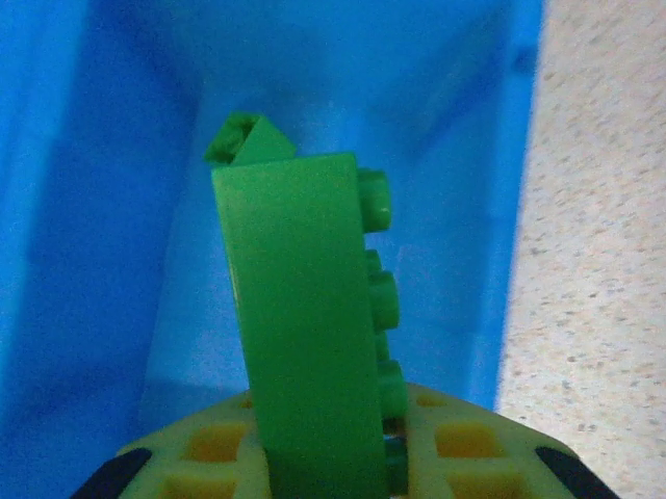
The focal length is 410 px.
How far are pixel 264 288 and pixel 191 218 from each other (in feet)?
0.58

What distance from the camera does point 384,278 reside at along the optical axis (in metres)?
0.07

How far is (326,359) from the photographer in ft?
0.21

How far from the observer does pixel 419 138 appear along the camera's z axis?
227 mm

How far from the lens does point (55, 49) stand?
119 mm

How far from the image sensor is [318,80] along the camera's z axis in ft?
0.69

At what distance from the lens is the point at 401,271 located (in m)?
0.23

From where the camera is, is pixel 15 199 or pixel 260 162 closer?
pixel 260 162

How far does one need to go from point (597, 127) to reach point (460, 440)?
25.4 centimetres

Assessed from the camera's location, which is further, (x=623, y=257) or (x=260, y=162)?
(x=623, y=257)

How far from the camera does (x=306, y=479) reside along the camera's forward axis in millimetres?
68

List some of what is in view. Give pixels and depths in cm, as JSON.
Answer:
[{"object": "long green lego", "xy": [307, 312], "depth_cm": 6.4}, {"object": "small green lego", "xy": [244, 140], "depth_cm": 21.4}]

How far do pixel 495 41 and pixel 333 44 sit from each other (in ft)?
0.24

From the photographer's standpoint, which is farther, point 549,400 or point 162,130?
point 549,400

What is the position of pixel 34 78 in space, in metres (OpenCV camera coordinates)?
(-0.088, -0.051, 0.118)

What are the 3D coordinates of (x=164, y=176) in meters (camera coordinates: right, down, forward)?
(-0.082, -0.037, 0.196)

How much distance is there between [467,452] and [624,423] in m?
0.23

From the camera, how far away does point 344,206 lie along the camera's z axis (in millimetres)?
61
